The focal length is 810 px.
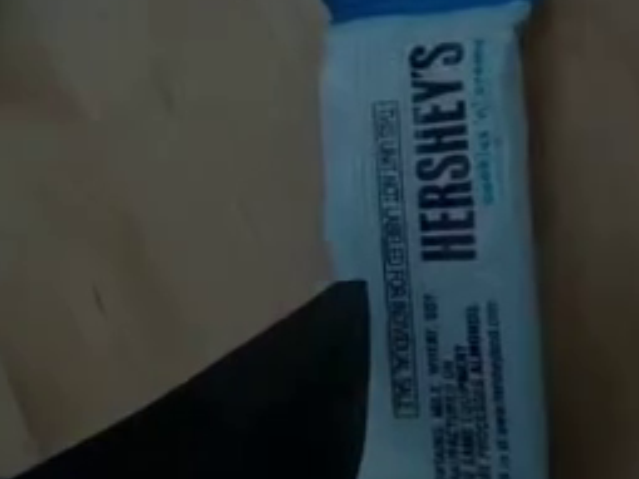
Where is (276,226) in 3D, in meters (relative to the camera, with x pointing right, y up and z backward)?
(-0.006, 0.002, -0.137)

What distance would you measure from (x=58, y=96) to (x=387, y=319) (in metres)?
0.085

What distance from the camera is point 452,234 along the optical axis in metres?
0.111

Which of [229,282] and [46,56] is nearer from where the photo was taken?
[229,282]

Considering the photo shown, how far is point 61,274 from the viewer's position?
16.6 cm

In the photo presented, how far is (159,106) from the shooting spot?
150 millimetres

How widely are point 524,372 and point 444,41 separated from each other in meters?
0.046

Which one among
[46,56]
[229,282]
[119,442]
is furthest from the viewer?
[46,56]

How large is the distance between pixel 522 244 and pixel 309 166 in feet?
0.132

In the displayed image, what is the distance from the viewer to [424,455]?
11.5 centimetres

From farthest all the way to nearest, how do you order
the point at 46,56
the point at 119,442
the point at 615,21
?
the point at 46,56 > the point at 615,21 > the point at 119,442

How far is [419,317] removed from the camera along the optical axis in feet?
0.374

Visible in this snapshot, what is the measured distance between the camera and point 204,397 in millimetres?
75

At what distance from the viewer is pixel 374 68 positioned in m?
0.116

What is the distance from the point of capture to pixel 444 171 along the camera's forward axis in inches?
4.36

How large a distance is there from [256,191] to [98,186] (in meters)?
0.036

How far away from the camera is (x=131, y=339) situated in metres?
0.156

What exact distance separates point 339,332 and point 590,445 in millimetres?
43

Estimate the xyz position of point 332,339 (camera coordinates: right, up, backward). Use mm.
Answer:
(2, -10, -87)

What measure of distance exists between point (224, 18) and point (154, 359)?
0.061m

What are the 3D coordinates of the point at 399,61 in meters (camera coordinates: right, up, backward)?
(0.011, 0.025, -0.114)

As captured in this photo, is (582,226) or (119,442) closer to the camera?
(119,442)

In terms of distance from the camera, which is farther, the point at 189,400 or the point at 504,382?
the point at 504,382
